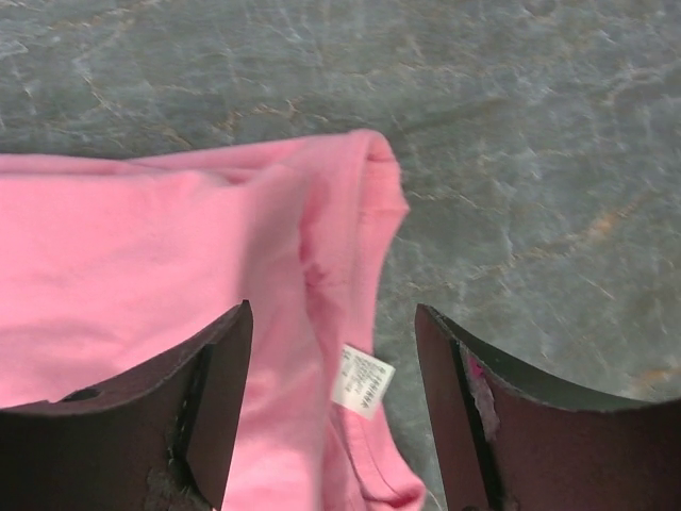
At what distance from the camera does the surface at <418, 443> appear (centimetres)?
Around 23.5 cm.
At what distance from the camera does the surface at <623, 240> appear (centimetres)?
Around 24.8 cm.
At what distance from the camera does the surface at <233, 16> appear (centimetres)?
Around 21.1 cm.
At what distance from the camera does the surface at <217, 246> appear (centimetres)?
Around 17.1 cm.
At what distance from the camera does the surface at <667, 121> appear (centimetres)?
Around 24.9 cm.
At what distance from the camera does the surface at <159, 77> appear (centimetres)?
Around 20.7 cm.
